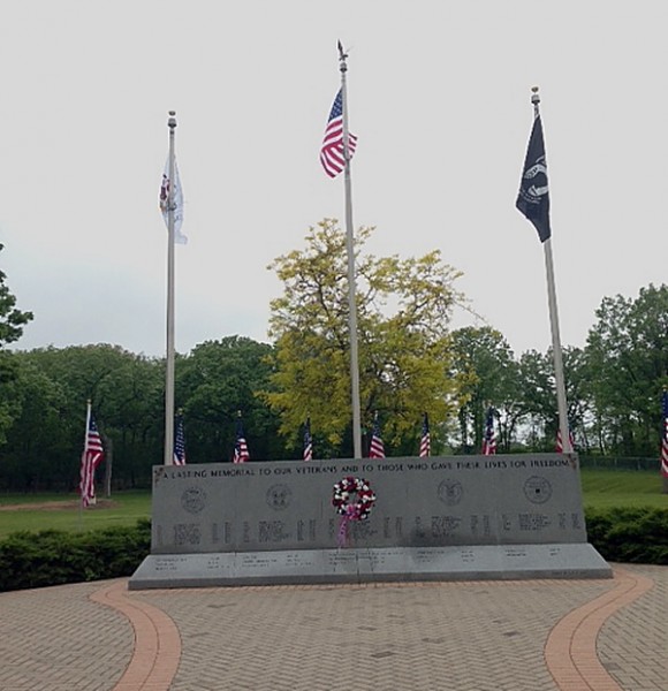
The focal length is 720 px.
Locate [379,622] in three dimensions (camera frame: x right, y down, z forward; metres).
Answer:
(0.62, 3.79, 9.90)

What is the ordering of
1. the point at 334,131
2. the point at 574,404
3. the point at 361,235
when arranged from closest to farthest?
the point at 334,131 → the point at 361,235 → the point at 574,404

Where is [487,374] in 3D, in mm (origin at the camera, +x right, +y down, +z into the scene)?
(13454, 2570, 63250)

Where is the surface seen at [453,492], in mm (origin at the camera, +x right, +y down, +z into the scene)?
(2382, 2935, 14445)

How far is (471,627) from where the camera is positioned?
9469 mm

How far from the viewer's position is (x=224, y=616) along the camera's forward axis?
10664 mm

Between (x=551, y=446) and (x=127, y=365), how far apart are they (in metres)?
41.2

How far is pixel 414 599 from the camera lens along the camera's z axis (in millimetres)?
11531

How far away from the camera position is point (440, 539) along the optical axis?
14.2 m

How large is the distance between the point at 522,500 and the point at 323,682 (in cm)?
802

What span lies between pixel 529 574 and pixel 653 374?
144 ft

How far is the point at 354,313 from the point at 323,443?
38.9 m

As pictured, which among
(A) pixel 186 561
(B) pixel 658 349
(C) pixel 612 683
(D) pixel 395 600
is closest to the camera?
(C) pixel 612 683

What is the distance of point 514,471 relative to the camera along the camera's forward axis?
14500 millimetres

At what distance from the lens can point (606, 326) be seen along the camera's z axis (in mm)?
55344

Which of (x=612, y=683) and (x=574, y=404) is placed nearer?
(x=612, y=683)

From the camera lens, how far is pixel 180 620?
34.6ft

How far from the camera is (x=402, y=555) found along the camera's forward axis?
1390cm

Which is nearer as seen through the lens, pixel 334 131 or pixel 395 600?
pixel 395 600

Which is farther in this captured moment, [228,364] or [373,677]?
[228,364]

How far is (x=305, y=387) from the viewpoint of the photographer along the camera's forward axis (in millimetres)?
30547

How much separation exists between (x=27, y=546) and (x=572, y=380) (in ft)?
206

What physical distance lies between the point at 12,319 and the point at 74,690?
86.1ft
